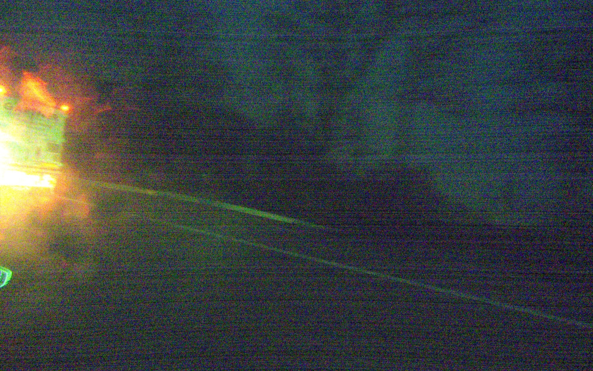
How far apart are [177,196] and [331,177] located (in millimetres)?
11995

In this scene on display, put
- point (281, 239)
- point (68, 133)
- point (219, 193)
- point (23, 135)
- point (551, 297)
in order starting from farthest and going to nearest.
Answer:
point (219, 193), point (68, 133), point (23, 135), point (281, 239), point (551, 297)

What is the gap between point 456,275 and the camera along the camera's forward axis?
7944 millimetres

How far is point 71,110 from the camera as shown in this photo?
1316cm

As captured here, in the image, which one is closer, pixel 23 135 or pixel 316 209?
pixel 23 135

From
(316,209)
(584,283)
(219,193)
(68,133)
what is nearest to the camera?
(584,283)

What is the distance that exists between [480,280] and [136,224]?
31.1 ft

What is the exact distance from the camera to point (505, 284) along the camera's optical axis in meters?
7.34

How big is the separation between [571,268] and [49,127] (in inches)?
845

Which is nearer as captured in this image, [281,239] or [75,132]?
[281,239]

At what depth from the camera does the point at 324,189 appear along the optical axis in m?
24.8

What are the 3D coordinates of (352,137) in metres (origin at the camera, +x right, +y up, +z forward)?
(6.86, 6.75, 38.13)

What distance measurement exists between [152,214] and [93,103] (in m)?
6.29

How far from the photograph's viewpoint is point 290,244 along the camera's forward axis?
8850mm

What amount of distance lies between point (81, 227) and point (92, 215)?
7.61ft

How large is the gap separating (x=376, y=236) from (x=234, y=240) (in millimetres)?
13095

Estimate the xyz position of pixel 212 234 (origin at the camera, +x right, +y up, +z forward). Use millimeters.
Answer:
(-2549, -1177, 9151)

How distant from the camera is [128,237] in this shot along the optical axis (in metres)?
7.15

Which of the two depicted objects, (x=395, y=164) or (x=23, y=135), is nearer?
(x=23, y=135)

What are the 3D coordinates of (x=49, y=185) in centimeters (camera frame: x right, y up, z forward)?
(-1044, 33, 1283)

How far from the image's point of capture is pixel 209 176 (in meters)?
42.7

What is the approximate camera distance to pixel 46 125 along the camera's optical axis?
12429mm

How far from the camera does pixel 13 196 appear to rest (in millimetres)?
11739
